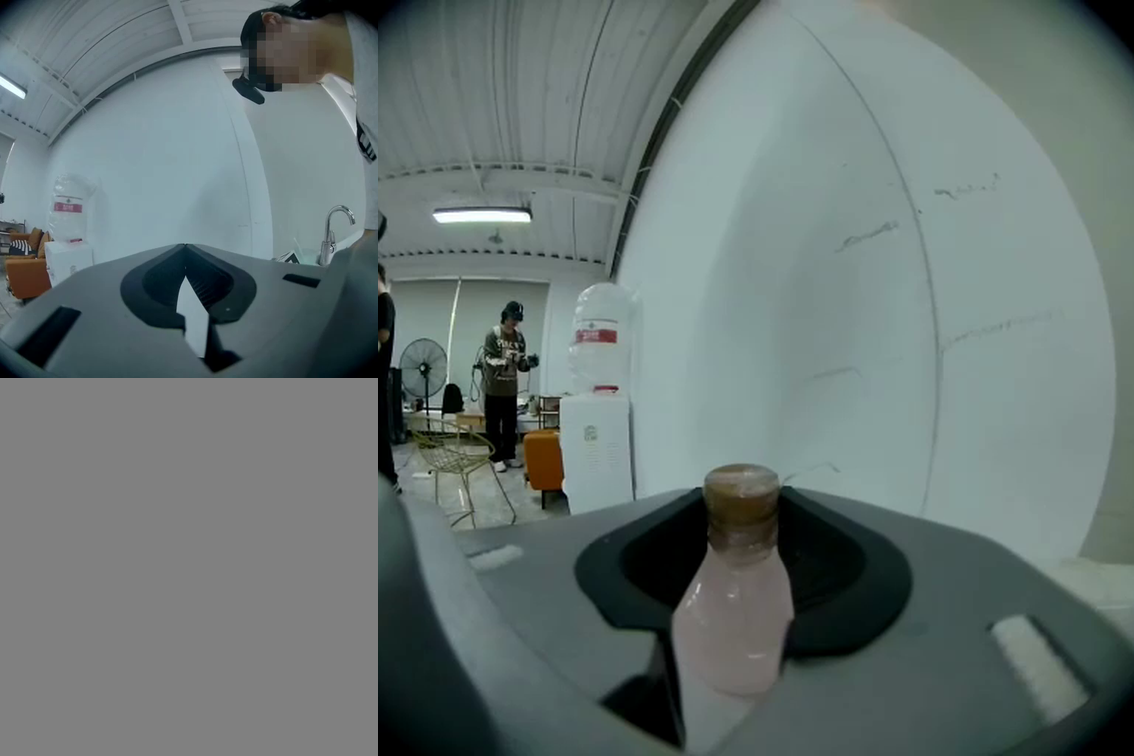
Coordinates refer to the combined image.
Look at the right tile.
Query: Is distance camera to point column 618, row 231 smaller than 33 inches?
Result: No.
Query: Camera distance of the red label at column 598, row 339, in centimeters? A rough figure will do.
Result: 76 centimeters.
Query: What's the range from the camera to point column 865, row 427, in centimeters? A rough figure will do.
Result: 15 centimeters.
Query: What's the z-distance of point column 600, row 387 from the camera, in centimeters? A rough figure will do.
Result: 78 centimeters.
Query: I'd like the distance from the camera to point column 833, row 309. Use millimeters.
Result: 167 millimeters.
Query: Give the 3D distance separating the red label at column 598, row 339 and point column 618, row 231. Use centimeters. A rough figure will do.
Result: 214 centimeters.
